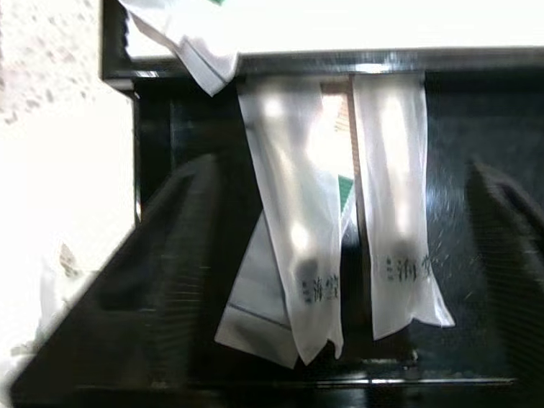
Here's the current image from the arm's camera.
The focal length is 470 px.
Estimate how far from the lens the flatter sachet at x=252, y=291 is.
It's about 22.4 cm away.
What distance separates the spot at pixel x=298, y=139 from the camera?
Close to 21.4 cm.
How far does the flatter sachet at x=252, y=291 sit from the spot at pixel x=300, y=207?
4.6 cm
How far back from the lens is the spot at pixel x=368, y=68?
It's roughly 16.6 cm from the lens.
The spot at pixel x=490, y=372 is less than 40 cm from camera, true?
yep
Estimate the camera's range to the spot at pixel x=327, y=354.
The depth is 22.7 cm.
